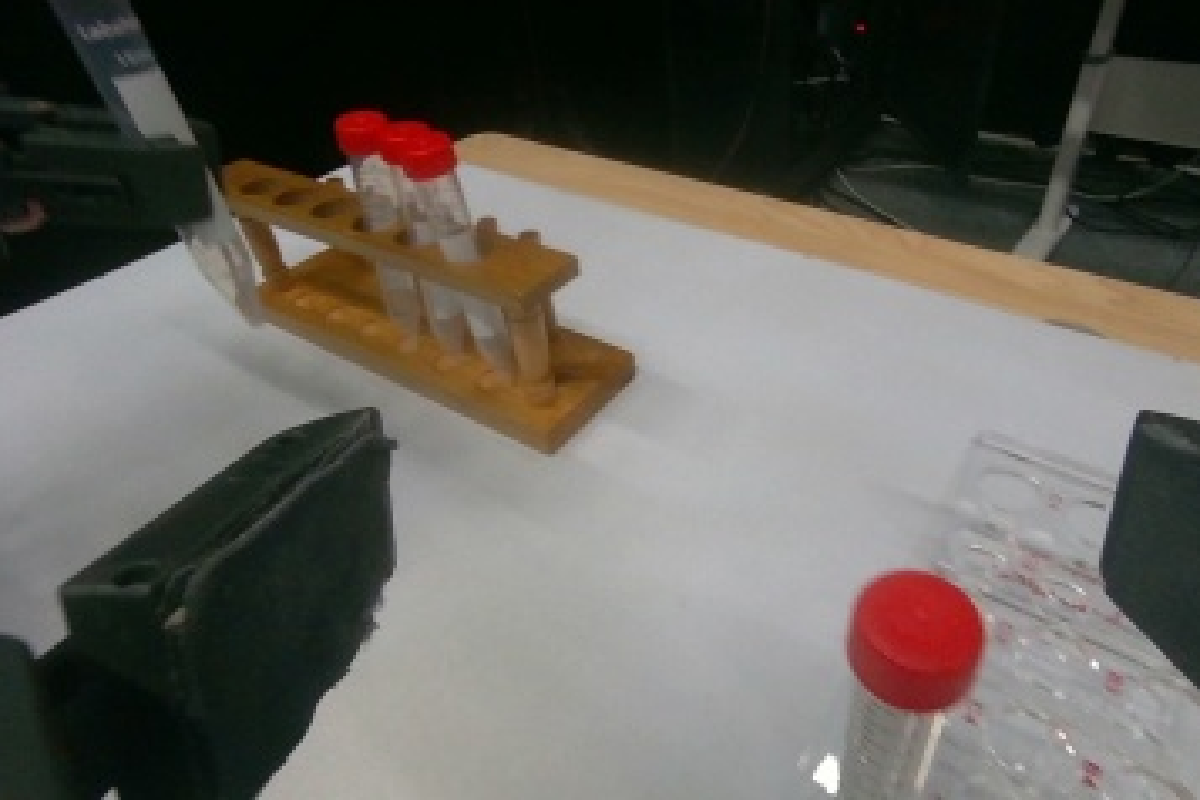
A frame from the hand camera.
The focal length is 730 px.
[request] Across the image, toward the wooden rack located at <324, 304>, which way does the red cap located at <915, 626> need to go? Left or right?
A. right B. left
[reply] B
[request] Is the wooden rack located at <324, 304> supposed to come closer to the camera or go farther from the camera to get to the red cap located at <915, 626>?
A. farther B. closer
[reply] B
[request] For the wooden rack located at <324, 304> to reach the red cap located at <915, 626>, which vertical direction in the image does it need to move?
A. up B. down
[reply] B
